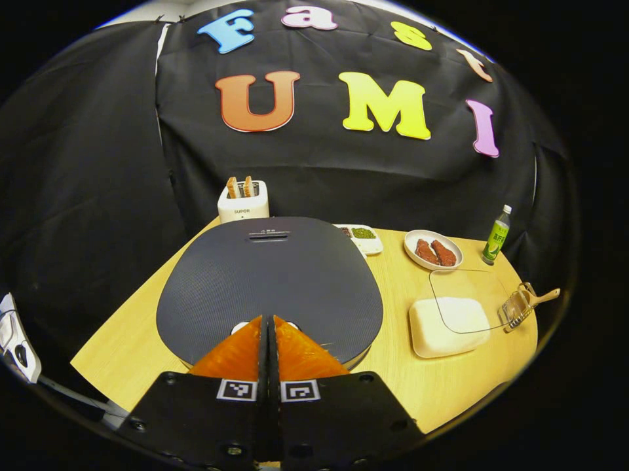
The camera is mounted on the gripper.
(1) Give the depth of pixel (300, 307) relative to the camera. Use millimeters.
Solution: approx. 153 millimeters
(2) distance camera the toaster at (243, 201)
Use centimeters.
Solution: approx. 43.3 centimeters
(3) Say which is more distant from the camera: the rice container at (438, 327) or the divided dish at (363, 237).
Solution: the divided dish
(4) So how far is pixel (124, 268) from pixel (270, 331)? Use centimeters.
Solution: approx. 84.0 centimeters
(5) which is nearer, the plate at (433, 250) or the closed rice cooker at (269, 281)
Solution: the closed rice cooker
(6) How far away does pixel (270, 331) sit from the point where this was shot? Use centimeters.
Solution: approx. 11.8 centimeters
